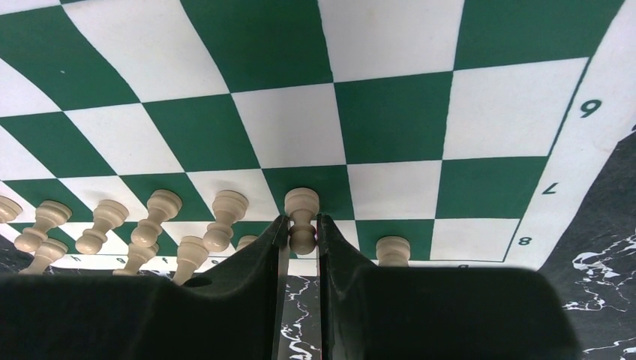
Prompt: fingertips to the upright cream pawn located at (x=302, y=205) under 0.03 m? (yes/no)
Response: yes

